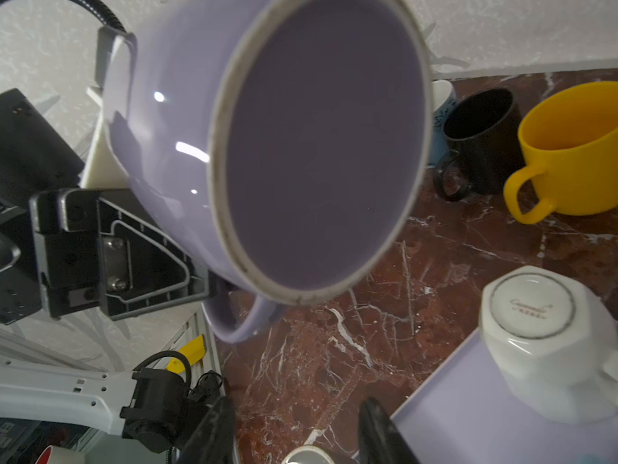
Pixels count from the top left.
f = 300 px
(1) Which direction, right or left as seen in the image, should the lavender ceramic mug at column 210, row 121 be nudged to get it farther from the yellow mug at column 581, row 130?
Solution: left
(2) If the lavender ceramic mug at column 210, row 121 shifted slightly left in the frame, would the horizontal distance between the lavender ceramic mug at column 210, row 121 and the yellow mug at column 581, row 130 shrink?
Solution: no
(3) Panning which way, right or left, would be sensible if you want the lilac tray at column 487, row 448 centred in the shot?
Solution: right
